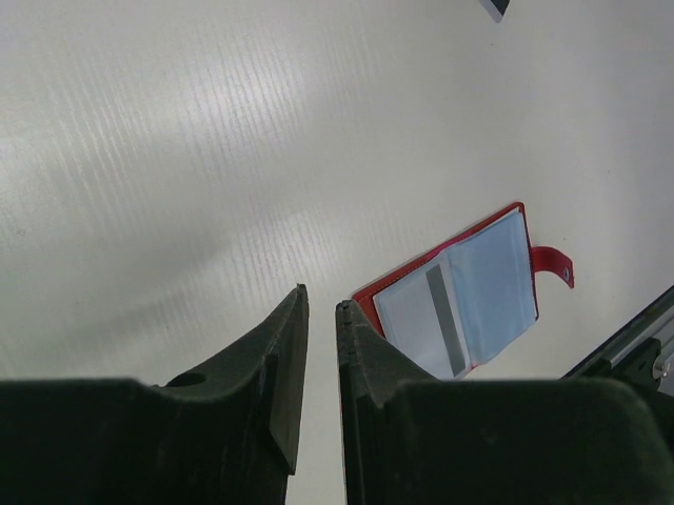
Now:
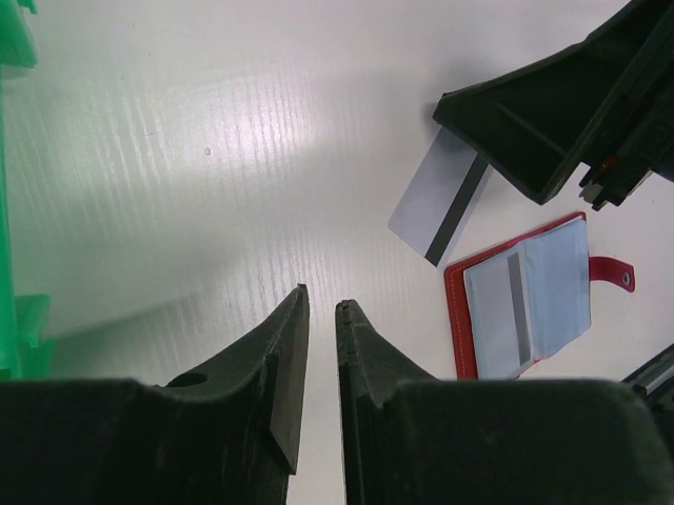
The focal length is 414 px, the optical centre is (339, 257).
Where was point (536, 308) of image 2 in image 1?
[468, 317]
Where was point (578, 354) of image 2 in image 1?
[527, 346]
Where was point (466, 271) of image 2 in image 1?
[375, 297]
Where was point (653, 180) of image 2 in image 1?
[607, 148]
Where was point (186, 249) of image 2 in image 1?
[16, 345]
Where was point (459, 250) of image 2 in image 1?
[368, 274]
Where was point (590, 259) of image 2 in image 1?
[532, 250]
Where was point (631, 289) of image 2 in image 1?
[571, 285]
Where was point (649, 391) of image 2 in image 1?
[613, 364]
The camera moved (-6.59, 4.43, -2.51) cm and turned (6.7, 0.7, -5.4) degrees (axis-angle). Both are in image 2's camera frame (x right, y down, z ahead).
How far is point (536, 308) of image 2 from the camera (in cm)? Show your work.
Match in image 1: (468, 317)
Lens distortion: small
With the camera's turn undone = (468, 317) rotated by (-6.7, -0.7, 5.4) degrees = (457, 379)
Parallax in x = 457 - 536 = -79 px
Pixels from centre = 457 - 339 = 118 px
Depth = (focal length * move right - pixels from centre * move ahead) / parallax = (414 * (-6.59) - 118 * (-2.51)) / (-79) = (-2728.26 - (-296.18)) / (-79) = -2432.08 / (-79) = 30.8 cm
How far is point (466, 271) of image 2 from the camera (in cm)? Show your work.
Match in image 1: (375, 297)
Lens distortion: small
With the camera's turn undone = (375, 297) rotated by (-6.7, -0.7, 5.4) degrees = (364, 350)
Parallax in x = 364 - 466 = -102 px
Pixels from centre = 364 - 339 = 25 px
Depth = (focal length * move right - pixels from centre * move ahead) / parallax = (414 * (-6.59) - 25 * (-2.51)) / (-102) = (-2728.26 - (-62.75)) / (-102) = -2665.51 / (-102) = 26.1 cm
